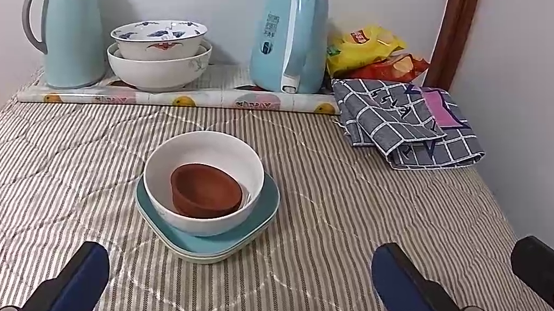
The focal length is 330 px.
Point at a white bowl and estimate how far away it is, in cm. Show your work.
Pixel: (223, 151)
Edges: (147, 159), (255, 202)
Span in the image = √((255 - 147)² + (202 - 159)²) = 116 px
Actual span ≈ 12.2 cm
Distance from the camera = focal length · actual span / span in the image = 330 · 12.2 / 116 = 34.7 cm
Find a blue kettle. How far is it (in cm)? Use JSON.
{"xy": [289, 52], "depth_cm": 54.0}
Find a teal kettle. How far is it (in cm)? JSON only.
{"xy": [71, 23], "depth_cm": 50.3}
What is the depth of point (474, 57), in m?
0.62
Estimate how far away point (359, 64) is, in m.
0.62
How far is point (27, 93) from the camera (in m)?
0.52
